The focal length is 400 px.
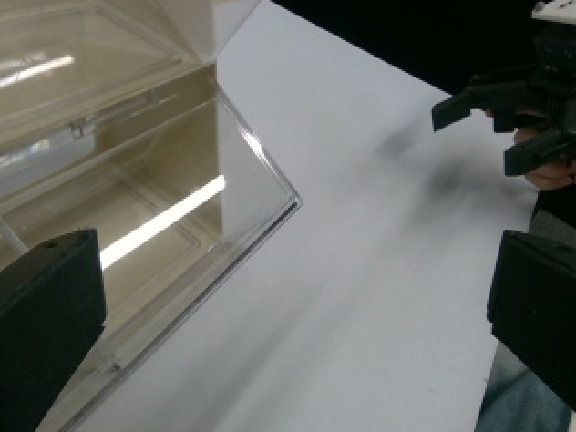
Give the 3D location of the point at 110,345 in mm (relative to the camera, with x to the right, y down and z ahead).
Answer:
(-67, 49, 144)

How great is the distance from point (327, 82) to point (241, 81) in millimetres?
118

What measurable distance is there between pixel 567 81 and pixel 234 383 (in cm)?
34.3

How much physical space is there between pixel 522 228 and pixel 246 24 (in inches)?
17.60

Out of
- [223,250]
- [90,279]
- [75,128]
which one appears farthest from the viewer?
[223,250]

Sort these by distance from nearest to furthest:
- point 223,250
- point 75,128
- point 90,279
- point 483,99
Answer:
1. point 90,279
2. point 75,128
3. point 223,250
4. point 483,99

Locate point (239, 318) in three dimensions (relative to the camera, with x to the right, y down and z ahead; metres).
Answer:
(-0.032, 0.067, 0.259)

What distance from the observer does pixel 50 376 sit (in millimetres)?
69

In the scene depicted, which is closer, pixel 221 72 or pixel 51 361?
pixel 51 361

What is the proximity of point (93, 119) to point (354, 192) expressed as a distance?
26.2cm

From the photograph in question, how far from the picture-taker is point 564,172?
1.234 ft

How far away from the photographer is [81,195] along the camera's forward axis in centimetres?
28.2

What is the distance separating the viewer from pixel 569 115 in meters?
0.310

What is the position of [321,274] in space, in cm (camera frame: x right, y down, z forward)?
(2.5, 4.4, 30.4)

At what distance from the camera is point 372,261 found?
32.7 cm

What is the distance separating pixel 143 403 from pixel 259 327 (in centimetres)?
8.4

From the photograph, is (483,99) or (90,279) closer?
(90,279)

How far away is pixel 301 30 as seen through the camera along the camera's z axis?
2.007 feet

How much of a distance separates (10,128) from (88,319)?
4.28 inches

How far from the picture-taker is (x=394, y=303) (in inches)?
11.98

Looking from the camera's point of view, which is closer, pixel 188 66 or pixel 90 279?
pixel 90 279

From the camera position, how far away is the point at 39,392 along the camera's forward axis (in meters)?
0.065

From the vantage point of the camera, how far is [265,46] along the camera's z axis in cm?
54.1
